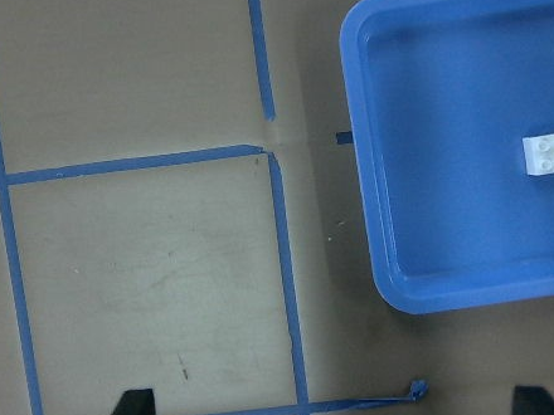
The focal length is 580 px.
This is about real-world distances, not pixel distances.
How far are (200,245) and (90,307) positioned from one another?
115 millimetres

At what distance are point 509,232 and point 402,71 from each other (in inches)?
6.66

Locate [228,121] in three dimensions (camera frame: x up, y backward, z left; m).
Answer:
(0.075, -0.507, 0.042)

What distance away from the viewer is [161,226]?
521 mm

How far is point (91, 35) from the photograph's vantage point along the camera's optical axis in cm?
50.3

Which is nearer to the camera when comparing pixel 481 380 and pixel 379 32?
pixel 379 32

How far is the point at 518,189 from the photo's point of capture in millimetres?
501

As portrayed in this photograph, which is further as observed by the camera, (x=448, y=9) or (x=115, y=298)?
(x=115, y=298)

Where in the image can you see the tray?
(489, 296)

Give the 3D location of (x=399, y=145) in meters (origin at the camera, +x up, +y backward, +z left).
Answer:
(0.054, -0.500, -0.106)

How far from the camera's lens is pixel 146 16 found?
49.9 cm

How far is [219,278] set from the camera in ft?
1.722

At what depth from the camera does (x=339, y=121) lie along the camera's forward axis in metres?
0.502

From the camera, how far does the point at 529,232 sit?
1.657 feet

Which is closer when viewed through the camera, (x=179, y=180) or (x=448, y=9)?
(x=448, y=9)

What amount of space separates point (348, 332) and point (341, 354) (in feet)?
0.067

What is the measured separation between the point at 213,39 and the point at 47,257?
244 millimetres

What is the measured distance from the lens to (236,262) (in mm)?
522
